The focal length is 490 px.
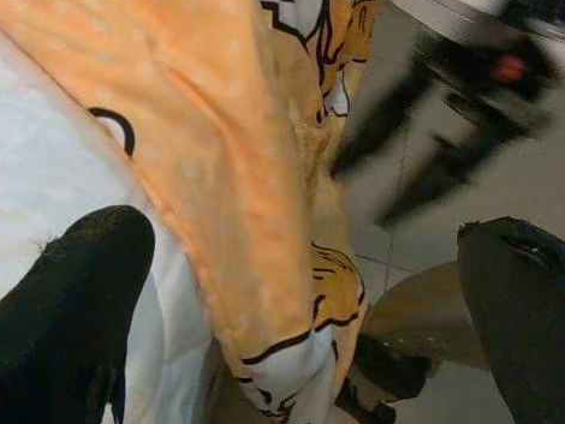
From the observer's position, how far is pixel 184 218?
11.75 inches

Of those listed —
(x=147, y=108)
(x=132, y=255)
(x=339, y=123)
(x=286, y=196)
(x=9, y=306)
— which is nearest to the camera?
(x=9, y=306)

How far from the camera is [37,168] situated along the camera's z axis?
0.908 feet

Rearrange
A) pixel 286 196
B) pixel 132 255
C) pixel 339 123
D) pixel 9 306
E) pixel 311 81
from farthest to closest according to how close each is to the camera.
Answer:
pixel 339 123, pixel 311 81, pixel 286 196, pixel 132 255, pixel 9 306

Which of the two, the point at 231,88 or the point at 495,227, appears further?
the point at 231,88

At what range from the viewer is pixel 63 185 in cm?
27.8

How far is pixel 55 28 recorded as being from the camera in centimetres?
30.3

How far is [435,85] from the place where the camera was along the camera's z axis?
26.1cm

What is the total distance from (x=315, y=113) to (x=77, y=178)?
0.770 feet

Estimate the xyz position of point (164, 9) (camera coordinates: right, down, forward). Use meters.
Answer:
(-0.080, -0.137, 0.323)

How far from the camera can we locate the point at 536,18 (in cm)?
21.3

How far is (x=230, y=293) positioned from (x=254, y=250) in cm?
3.4

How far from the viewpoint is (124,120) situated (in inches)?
11.40

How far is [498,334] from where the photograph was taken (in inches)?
3.59

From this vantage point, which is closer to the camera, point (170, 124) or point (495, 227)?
point (495, 227)

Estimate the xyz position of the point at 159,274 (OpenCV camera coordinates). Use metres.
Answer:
(-0.073, 0.037, 0.289)

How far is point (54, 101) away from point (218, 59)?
107 mm

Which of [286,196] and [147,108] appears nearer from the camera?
[147,108]

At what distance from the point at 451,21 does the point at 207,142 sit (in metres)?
0.16

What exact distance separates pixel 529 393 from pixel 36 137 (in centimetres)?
28.6

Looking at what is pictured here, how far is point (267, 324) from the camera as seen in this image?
0.35 meters

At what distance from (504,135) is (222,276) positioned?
0.611 ft

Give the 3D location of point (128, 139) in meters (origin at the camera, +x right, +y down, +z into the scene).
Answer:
(-0.092, -0.043, 0.287)
